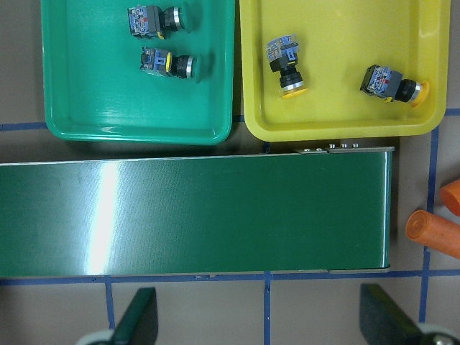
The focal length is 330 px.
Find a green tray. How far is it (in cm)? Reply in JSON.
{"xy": [99, 98], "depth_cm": 46.7}
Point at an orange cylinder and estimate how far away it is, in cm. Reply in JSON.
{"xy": [428, 229], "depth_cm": 45.1}
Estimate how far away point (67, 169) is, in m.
0.416
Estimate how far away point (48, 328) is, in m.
0.528
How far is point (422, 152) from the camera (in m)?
0.474
